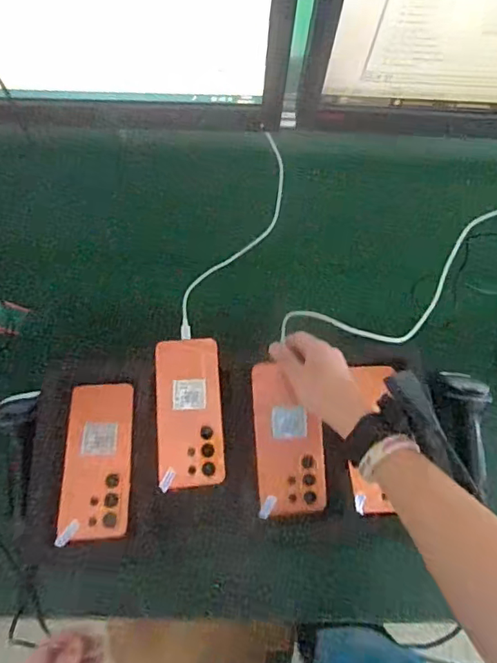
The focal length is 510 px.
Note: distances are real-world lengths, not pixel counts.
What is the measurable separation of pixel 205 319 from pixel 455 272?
360 millimetres

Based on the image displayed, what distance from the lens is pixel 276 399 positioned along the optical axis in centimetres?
60.8

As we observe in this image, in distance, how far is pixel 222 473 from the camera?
646mm

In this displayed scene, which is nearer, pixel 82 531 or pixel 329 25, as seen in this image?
pixel 329 25

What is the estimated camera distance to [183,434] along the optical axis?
2.112 feet

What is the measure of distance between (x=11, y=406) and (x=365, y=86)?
1.847 ft

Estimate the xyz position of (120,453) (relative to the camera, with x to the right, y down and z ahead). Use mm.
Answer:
(-152, 135, 637)

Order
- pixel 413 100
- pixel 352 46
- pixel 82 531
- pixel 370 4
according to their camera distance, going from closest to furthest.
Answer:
pixel 370 4 → pixel 352 46 → pixel 413 100 → pixel 82 531

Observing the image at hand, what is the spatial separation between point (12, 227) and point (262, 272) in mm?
351

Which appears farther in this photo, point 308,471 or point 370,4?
point 308,471

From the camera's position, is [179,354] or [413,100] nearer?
[413,100]

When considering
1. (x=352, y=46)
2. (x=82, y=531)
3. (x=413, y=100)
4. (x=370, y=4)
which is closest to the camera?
(x=370, y=4)

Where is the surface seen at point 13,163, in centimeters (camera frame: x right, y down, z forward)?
(-30.7, -22.0, 63.1)

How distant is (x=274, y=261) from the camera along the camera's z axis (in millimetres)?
639

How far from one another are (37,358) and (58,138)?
337mm

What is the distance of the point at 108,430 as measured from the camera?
64.7 centimetres

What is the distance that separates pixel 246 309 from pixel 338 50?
0.370 meters

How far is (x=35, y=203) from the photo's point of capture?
0.686 m

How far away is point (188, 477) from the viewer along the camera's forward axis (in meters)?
0.637

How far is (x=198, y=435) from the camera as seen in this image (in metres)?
0.644

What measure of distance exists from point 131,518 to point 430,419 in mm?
353

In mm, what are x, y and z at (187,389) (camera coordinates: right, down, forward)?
(-77, 64, 652)

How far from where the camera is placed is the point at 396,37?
0.325 meters
